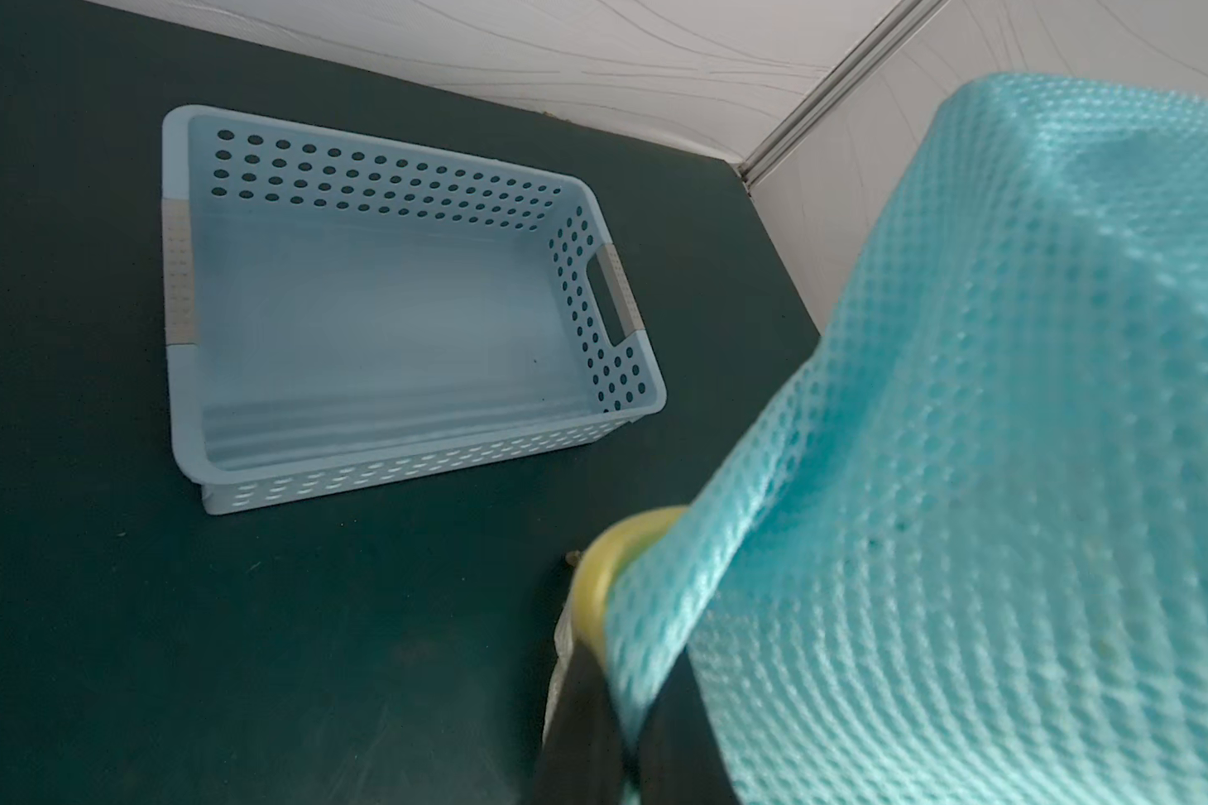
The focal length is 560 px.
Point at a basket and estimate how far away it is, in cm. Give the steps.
Position in the image: (388, 340)
Edge pixels: (165, 317), (608, 234)
Span in pixels = sqrt((608 - 165)**2 + (317 - 234)**2) = 451 px
Real span ~ 30.0 cm
Distance from the camera = focal length * real span / span in pixels = 560 * 30.0 / 451 = 37.3 cm
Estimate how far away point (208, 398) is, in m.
0.32
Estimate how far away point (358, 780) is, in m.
0.28
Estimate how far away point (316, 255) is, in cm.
39.8
